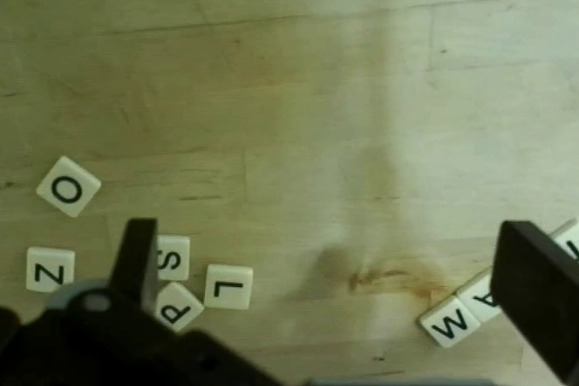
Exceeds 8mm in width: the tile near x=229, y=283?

yes

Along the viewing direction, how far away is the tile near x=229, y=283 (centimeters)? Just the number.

25.7

